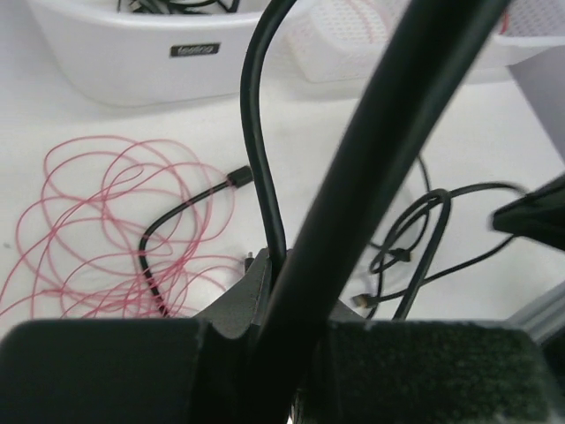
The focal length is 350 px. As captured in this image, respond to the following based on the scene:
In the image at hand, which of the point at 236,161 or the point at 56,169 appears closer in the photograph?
the point at 56,169

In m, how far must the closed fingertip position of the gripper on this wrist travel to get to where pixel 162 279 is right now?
0.22

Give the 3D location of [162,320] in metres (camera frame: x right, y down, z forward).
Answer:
(-0.012, 0.010, 0.034)

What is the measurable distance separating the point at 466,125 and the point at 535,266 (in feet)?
0.78

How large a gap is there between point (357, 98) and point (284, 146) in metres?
0.15

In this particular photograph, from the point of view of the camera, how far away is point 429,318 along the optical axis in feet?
1.36

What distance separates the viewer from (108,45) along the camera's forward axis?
26.6cm

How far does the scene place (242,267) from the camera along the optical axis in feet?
1.18

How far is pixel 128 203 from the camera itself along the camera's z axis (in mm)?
343

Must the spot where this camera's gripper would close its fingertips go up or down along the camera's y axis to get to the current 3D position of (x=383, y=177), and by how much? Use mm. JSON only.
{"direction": "up", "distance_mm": 22}

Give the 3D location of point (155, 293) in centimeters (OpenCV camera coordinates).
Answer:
(-12.1, 7.2, 32.4)

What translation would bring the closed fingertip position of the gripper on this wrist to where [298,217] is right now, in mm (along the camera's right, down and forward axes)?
(18, -17, 252)

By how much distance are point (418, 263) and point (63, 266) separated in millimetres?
375

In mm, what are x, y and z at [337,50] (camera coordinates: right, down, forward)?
(56, -177, 366)

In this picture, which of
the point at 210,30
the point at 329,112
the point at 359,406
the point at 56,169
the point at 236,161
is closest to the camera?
the point at 359,406

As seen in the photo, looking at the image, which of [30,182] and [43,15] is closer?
[43,15]

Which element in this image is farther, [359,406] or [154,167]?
[154,167]

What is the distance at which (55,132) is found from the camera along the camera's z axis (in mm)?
342

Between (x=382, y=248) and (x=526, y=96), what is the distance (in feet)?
1.70

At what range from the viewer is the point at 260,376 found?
6.5cm

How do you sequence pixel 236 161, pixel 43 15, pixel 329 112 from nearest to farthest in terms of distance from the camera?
pixel 43 15 < pixel 236 161 < pixel 329 112

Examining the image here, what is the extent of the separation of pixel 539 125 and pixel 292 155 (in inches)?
19.72

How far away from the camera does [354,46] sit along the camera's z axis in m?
0.37

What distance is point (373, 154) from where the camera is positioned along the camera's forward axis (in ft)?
0.15

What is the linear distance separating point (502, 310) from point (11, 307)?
0.55 meters

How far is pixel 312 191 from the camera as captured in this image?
0.42 m

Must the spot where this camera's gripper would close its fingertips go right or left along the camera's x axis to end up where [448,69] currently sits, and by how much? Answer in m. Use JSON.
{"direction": "right", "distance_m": 0.022}
